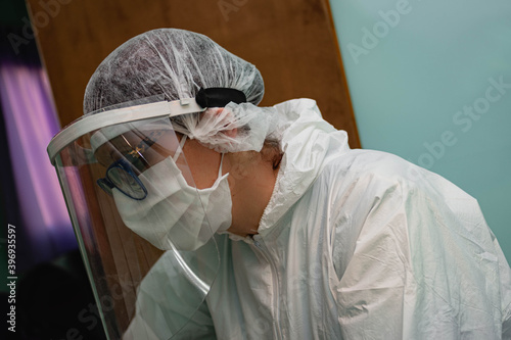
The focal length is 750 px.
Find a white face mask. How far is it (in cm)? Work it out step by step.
Position in the image: (176, 208)
Opposite edges: (115, 204), (230, 210)
Span in the image = √((230 − 115)² + (210 − 204)²) = 115 px
True span ≈ 12.0 cm
Depth = focal length × true span / span in the image = 750 × 12.0 / 115 = 78.3 cm
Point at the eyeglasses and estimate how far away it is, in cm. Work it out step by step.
Position in the image: (129, 166)
Opposite edges: (109, 194), (163, 132)
Span in the image = √((163 − 109)² + (194 − 132)²) = 82 px
True span ≈ 8.4 cm
Depth = focal length × true span / span in the image = 750 × 8.4 / 82 = 76.8 cm
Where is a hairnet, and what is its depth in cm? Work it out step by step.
Position in the image: (184, 80)
Opposite edges: (104, 59), (272, 118)
Span in the image = √((272 − 104)² + (118 − 59)²) = 178 px
True span ≈ 18.9 cm
Depth = focal length × true span / span in the image = 750 × 18.9 / 178 = 79.6 cm
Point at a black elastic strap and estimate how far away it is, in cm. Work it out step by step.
Position in the image: (219, 97)
Opposite edges: (195, 97), (245, 96)
Span in the image = √((245 − 195)² + (97 − 96)²) = 50 px
True span ≈ 5.3 cm
Depth = focal length × true span / span in the image = 750 × 5.3 / 50 = 79.5 cm
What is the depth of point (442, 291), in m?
0.706
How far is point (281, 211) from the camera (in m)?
0.838
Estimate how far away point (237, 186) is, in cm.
83.4
